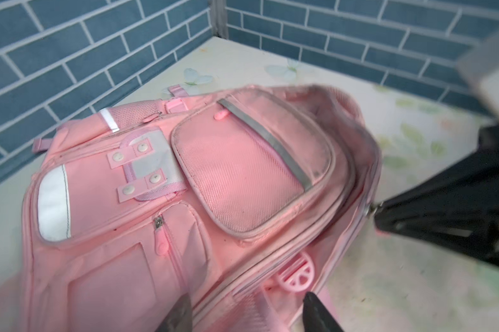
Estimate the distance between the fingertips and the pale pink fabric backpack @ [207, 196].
The pale pink fabric backpack @ [207, 196] sits 0.156 m from the gripper's fingertips.
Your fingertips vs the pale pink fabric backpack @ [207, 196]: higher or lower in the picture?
In the picture, the fingertips appear lower than the pale pink fabric backpack @ [207, 196].
